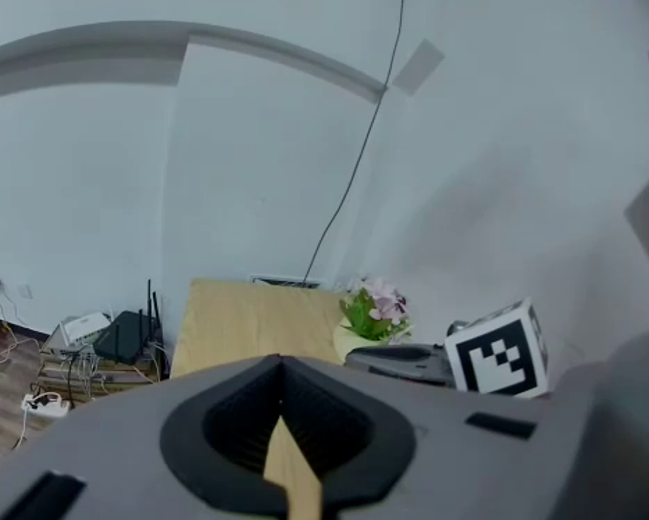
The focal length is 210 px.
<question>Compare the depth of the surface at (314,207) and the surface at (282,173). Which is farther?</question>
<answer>Of the two, the surface at (314,207) and the surface at (282,173), the farther is the surface at (314,207).</answer>
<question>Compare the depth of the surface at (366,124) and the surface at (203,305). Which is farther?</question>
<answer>Of the two, the surface at (366,124) and the surface at (203,305), the farther is the surface at (366,124).</answer>
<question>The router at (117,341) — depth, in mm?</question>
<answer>From the look of it, the router at (117,341) is 507 mm from the camera.</answer>
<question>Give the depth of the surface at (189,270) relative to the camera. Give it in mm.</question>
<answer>The camera sees the surface at (189,270) at a depth of 664 mm.</answer>
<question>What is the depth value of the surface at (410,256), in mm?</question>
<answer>The surface at (410,256) has a depth from the camera of 689 mm.</answer>
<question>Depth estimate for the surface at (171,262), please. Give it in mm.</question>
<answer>In this image, the depth of the surface at (171,262) is roughly 621 mm.</answer>
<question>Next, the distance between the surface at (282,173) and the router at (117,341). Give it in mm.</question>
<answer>The real-world distance between the surface at (282,173) and the router at (117,341) is approximately 870 mm.</answer>
